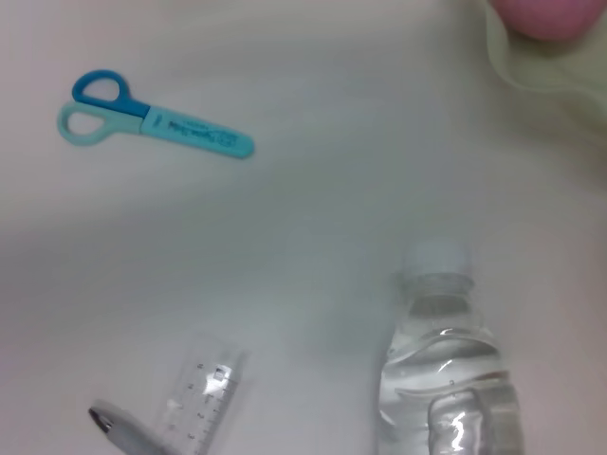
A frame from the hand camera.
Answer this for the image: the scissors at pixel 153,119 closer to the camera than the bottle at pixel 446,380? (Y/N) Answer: N.
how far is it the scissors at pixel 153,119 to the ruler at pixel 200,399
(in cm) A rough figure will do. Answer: 16 cm.
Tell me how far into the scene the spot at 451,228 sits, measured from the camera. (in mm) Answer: 312 mm.
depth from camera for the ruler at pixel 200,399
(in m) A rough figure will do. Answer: 0.28 m.
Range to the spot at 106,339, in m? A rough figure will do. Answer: 0.30 m.
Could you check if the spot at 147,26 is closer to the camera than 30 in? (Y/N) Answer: Y.
